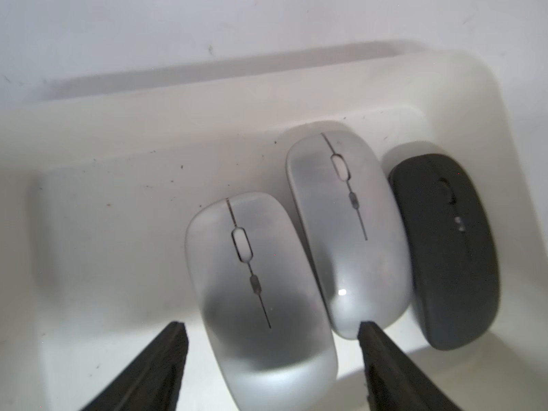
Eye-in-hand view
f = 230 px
Need to know how much deeper point (154, 282) is than point (294, 353). No need to be exact.
=> 2cm farther.
Camera-to-point (131, 376) range? No need to be exact.
=> That's 7cm.
depth of the silver mouse at (255, 285)
No need to be exact.
=> It's about 11cm away.
